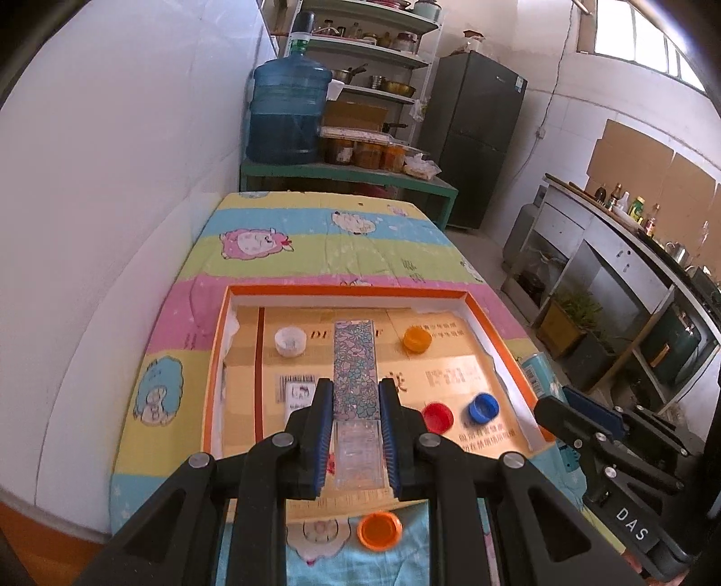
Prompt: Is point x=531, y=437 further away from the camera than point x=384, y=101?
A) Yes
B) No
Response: B

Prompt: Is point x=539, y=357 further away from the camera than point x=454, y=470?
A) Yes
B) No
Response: A

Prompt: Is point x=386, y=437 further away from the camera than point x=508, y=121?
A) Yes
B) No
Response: B

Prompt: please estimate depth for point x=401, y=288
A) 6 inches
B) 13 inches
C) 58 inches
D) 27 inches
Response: B

